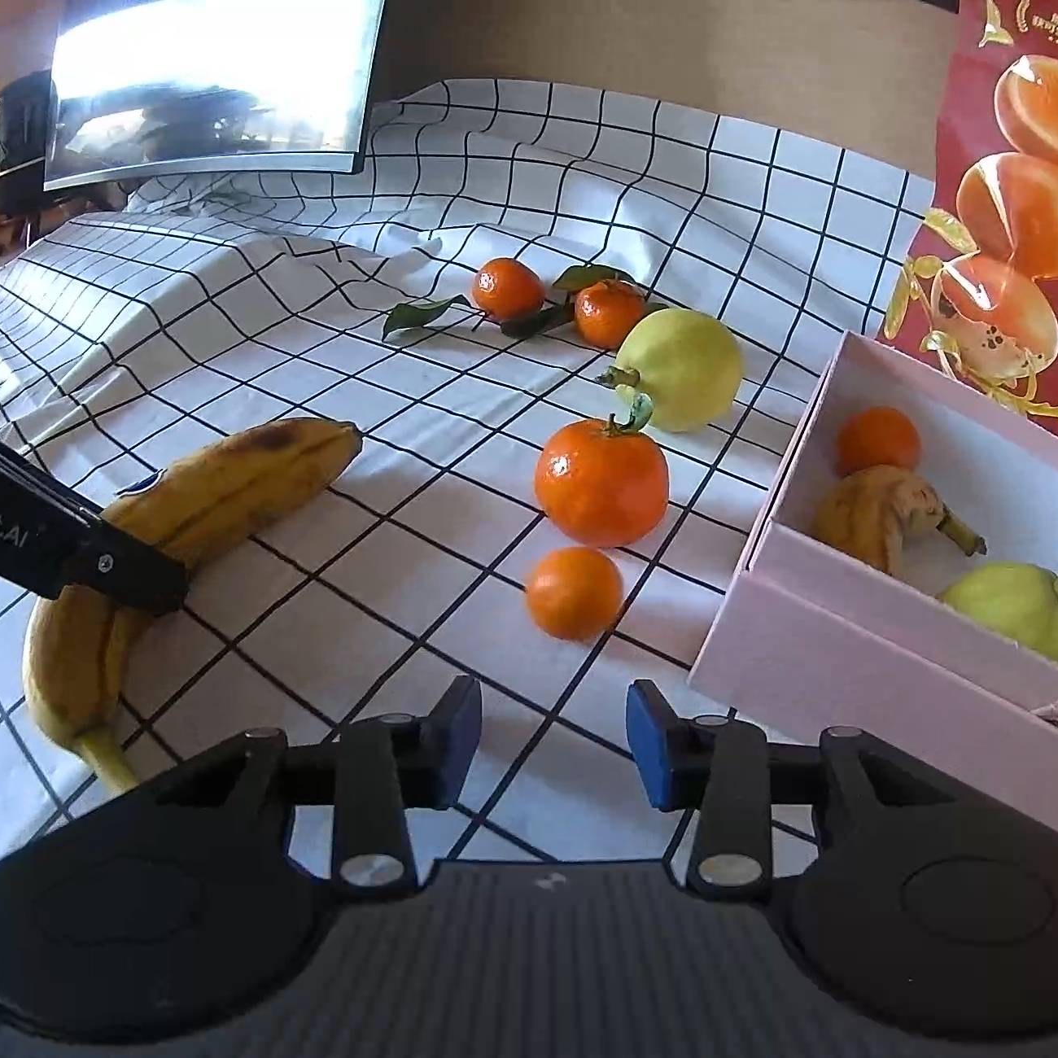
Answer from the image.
Any idea how wide the small orange @ (574,589) is?
Probably around 3.0 cm.
Of the banana @ (229,490) and the pink box @ (818,640), which is a longer way from the camera?
The banana lies farther out.
what depth is the lemon @ (682,358) at
25.7 cm or so.
